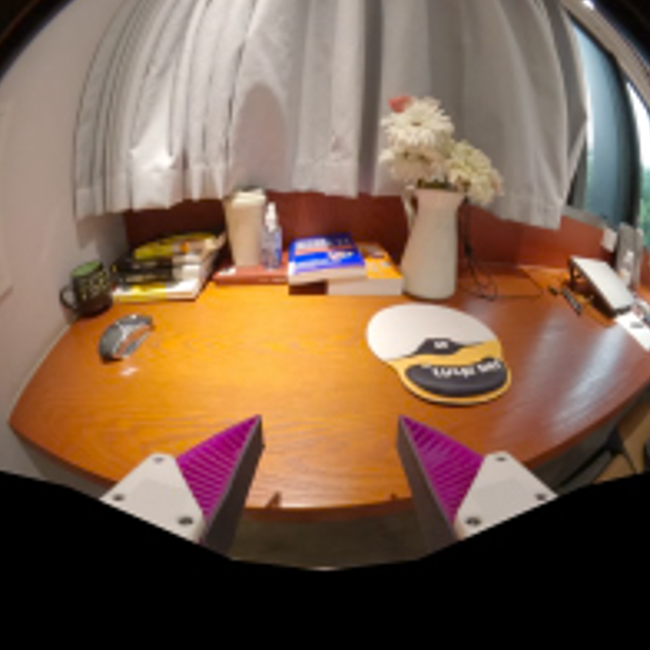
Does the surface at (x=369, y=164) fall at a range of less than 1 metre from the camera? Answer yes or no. Yes
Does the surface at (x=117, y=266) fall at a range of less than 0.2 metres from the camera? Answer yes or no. No
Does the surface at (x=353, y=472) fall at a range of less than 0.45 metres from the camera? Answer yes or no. Yes
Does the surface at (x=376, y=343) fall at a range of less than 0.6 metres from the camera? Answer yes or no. Yes
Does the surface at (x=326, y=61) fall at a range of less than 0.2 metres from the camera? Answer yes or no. No
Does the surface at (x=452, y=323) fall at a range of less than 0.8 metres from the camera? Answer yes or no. Yes
